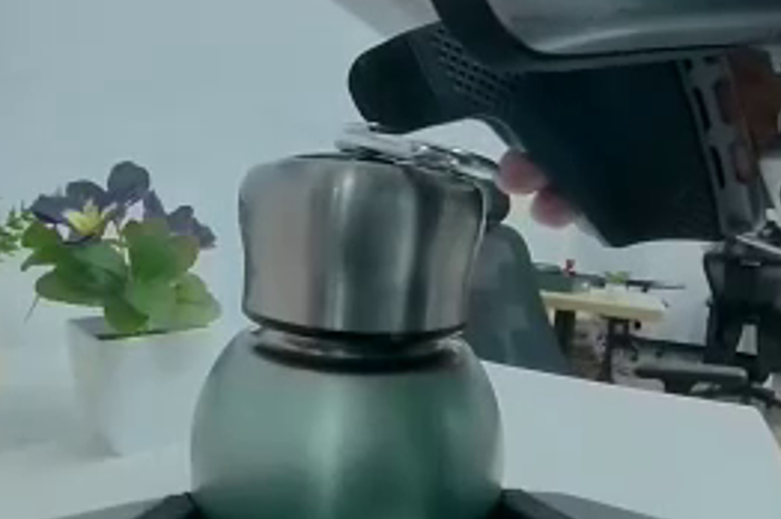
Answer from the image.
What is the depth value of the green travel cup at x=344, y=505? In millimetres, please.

Approx. 67 millimetres.

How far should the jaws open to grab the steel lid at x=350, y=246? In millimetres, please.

Approx. 29 millimetres.

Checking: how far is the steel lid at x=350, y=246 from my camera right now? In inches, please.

Approx. 2.8 inches.

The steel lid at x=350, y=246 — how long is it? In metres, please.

Approx. 0.042 metres.

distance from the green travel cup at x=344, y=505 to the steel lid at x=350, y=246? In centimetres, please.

Approx. 4.1 centimetres.

